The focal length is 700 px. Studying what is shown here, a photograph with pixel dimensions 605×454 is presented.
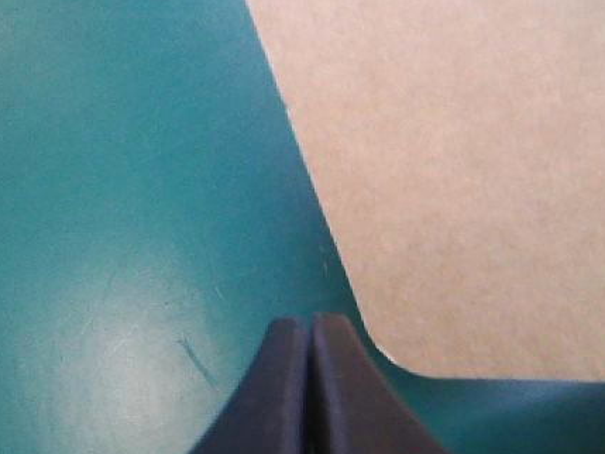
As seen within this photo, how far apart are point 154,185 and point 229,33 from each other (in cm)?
5.6

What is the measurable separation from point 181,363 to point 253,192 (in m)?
0.06

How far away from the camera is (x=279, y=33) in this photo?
221 mm

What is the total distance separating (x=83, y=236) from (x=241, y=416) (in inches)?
6.40

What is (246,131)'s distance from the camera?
0.743 ft

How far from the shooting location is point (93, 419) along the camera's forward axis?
233 millimetres

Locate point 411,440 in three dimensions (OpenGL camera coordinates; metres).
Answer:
(0.012, -0.024, -0.080)

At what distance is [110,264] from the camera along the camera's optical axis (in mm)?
233

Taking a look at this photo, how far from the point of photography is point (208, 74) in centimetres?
22.8

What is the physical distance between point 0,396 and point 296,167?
0.12 meters

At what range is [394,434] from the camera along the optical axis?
0.268ft

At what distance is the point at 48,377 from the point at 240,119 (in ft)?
0.35

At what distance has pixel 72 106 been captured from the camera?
0.769 ft

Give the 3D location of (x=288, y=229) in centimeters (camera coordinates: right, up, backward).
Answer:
(-0.5, -0.1, -22.5)

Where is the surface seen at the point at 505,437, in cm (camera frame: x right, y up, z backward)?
(6.1, -6.3, -21.6)

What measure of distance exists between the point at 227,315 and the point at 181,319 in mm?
16

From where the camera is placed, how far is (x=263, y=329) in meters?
0.23

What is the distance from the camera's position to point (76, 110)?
234 mm
